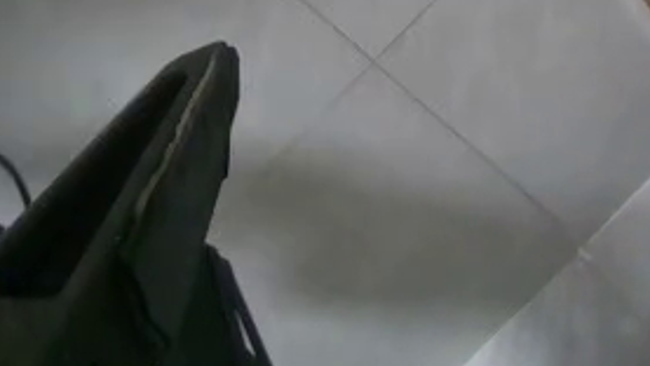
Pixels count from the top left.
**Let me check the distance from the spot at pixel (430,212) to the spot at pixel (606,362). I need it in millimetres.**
267

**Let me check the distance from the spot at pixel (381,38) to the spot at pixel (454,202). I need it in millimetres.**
202

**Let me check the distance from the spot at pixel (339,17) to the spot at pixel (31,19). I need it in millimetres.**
210

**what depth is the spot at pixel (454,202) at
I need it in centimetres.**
74.1

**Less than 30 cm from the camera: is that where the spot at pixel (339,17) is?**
no

